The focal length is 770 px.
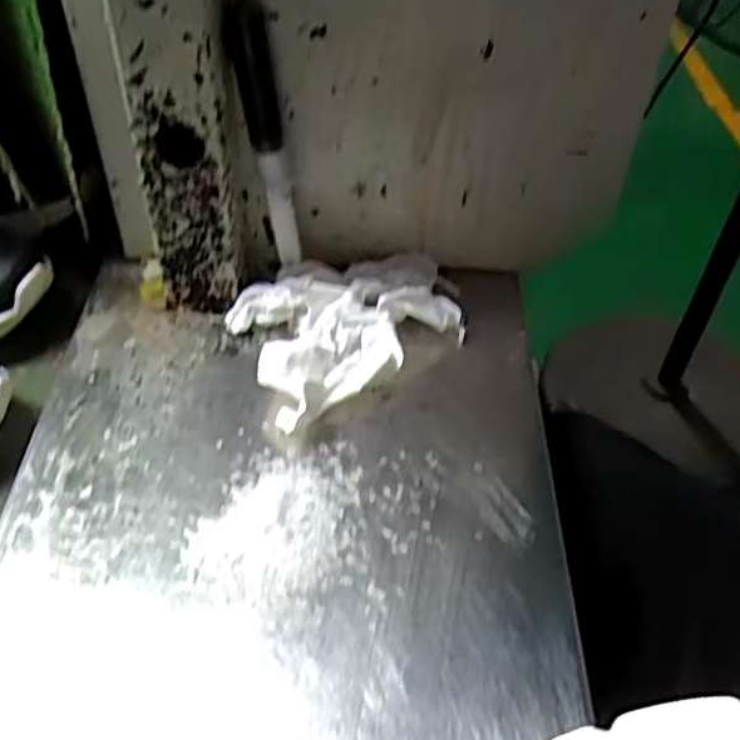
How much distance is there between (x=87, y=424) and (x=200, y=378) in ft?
0.19

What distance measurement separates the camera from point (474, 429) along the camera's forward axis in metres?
0.36

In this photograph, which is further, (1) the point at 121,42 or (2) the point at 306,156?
(2) the point at 306,156

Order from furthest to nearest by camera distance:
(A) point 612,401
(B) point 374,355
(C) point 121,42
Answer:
(A) point 612,401, (B) point 374,355, (C) point 121,42

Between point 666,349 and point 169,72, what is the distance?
108.7cm

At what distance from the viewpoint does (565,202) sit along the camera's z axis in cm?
40.8

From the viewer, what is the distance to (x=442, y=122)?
37.5 centimetres

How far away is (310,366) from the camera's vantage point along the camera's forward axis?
0.37 metres

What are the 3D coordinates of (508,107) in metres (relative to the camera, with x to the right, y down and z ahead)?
(0.064, -0.121, 0.365)

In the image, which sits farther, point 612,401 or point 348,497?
point 612,401

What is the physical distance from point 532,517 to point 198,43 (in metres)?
0.24

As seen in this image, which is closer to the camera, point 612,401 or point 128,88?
point 128,88

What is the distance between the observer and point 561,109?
1.197ft

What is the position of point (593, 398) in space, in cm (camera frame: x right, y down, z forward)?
(36.4, 4.7, 126.2)

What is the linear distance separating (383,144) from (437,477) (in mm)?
166

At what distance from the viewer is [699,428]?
123.1 centimetres

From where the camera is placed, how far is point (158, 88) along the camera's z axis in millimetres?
326

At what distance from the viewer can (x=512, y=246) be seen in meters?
0.43

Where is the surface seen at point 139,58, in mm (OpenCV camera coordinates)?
(-93, -126, 318)

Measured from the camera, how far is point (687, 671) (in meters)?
0.35

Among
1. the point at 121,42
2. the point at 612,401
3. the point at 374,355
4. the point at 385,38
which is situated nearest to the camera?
the point at 121,42

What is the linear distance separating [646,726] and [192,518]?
0.21 m

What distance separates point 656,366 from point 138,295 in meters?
1.02
